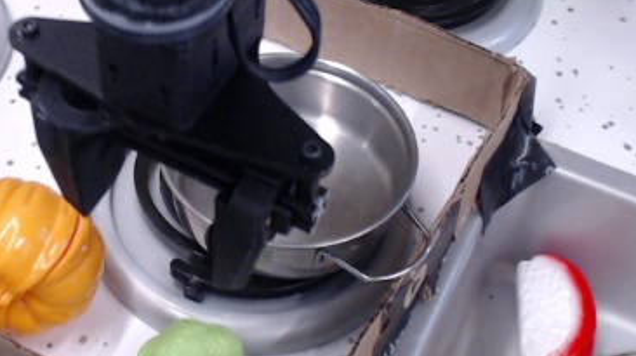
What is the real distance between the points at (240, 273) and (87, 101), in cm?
6.8
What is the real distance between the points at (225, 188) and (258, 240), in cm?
1.7
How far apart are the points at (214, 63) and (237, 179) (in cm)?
3.6
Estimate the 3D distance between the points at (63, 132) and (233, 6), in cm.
6.8
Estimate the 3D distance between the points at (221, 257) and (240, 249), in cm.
1.3
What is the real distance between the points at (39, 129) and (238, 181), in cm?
6.4
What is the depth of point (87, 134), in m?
0.324
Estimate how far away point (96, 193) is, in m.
0.347
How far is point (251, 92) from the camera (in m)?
0.292
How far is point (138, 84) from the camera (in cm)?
27.7
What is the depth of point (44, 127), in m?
0.314
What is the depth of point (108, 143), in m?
0.340
